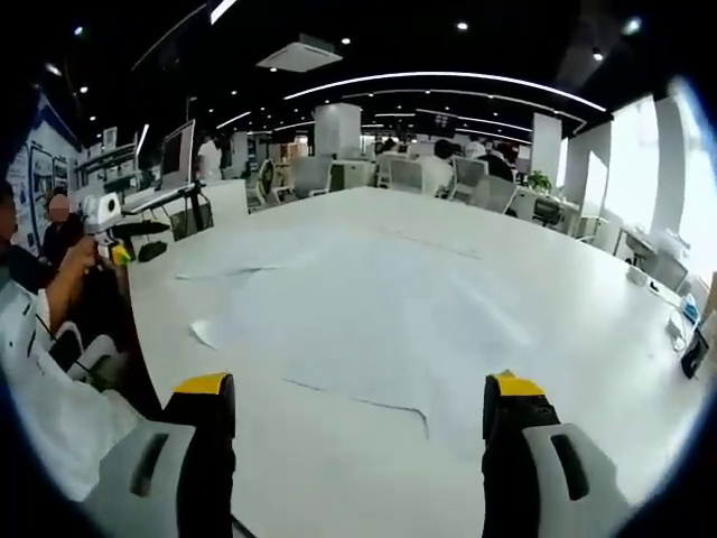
I'd like the distance from the camera to the white table at (336,471). I need it in cm. Digits only.
13.4

200 centimeters: is point (369,94) farther than that from the camera? Yes or no?
Yes.

How far is the white table at (336,471) away from point (314,247)? I need it in cm. Digits only.
42.9

Judging from the image, how far is point (226,252) from point (378,176)? I need it in cm. Digits only.
350.8

quick q: point (443,222) under 100 centimeters from the cam? Yes or no?
Yes.

Point (340,340) closer than point (244,432)? Yes or no?
No.

quick q: point (378,176) under 800 centimeters from the cam? Yes or no?
Yes.

I'd like the distance from the camera to point (226,252). I need it in cm. Digits only.
47.8

